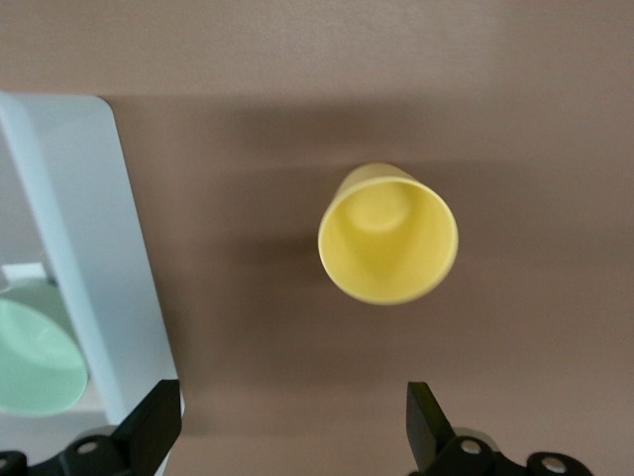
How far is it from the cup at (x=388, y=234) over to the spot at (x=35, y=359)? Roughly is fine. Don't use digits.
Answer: Thirty-five centimetres
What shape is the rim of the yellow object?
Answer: Round, like a circle
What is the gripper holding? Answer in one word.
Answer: Nothing
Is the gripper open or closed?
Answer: It is open
